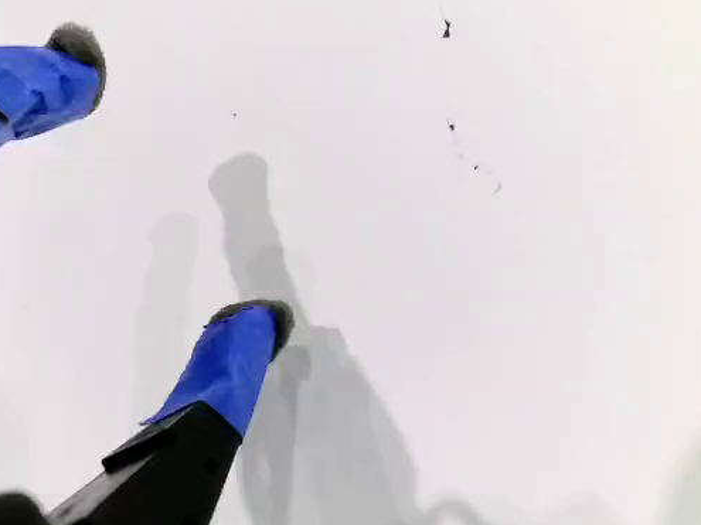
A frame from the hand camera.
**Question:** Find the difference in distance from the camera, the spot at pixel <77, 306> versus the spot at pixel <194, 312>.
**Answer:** 1.1 inches.

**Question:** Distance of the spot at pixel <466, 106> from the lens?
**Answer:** 5.5 inches.

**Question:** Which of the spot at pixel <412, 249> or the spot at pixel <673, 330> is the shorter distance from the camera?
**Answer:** The spot at pixel <673, 330>.

